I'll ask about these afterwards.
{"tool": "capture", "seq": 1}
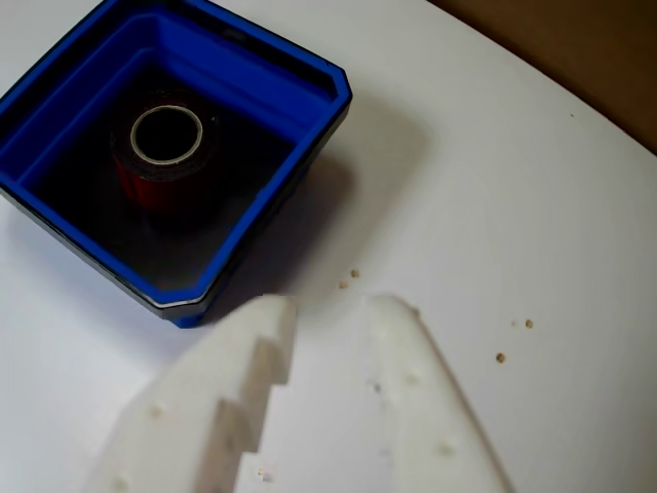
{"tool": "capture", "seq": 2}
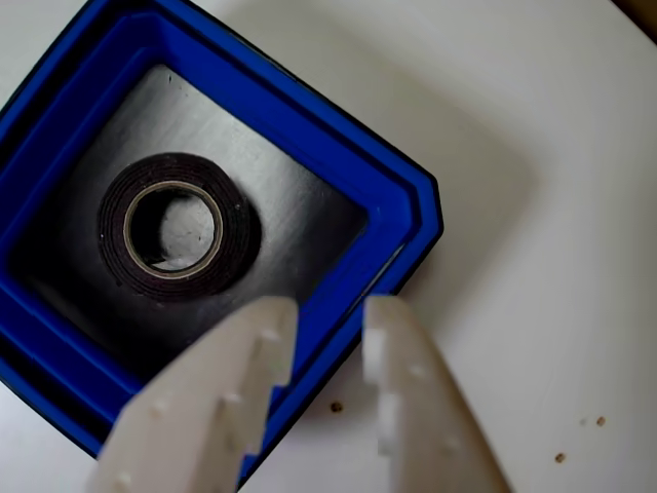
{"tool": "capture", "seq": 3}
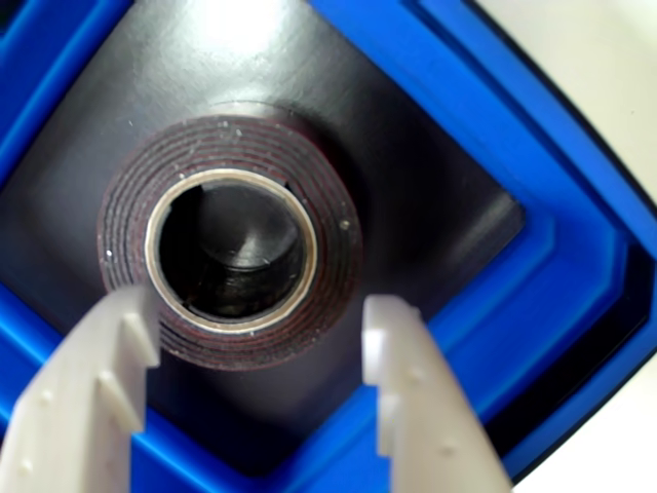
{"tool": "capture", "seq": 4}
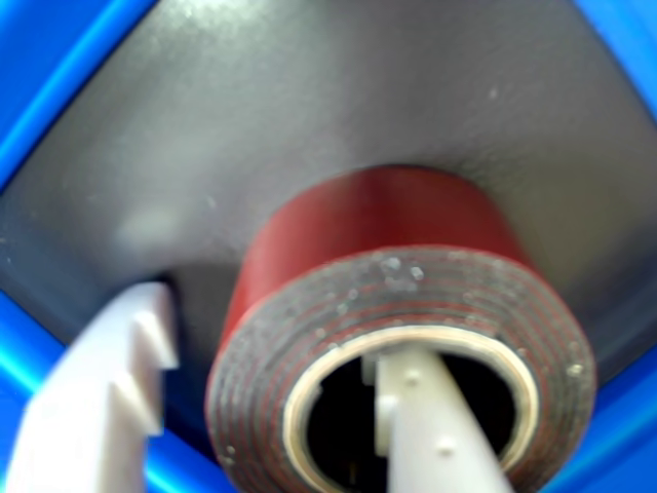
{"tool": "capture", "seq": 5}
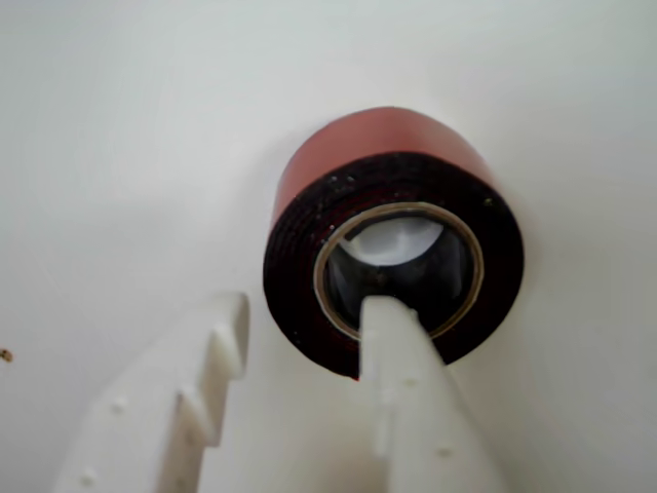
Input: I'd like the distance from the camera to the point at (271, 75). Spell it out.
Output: one hundred twenty-seven millimetres
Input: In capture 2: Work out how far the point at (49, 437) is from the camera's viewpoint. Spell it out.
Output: one hundred sixty-three millimetres
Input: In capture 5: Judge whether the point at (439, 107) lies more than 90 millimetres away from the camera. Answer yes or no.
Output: yes
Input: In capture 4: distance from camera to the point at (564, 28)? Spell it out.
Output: ninety-four millimetres
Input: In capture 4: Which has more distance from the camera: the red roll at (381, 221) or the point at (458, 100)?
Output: the point at (458, 100)
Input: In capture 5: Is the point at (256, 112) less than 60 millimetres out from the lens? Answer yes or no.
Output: no
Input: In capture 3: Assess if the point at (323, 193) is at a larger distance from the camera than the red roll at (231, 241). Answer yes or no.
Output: no
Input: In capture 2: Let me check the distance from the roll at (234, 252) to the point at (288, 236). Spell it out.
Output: thirty-five millimetres
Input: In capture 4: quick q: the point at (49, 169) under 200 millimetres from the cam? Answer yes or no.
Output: yes
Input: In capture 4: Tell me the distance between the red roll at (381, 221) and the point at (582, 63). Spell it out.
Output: one hundred nine millimetres
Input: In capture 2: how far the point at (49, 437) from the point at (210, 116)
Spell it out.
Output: two hundred thirty-eight millimetres
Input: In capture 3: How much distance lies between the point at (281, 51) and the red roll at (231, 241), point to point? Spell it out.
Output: one hundred millimetres
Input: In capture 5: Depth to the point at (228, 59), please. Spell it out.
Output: one hundred twenty-five millimetres
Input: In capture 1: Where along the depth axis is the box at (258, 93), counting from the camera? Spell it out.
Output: two hundred sixty-four millimetres
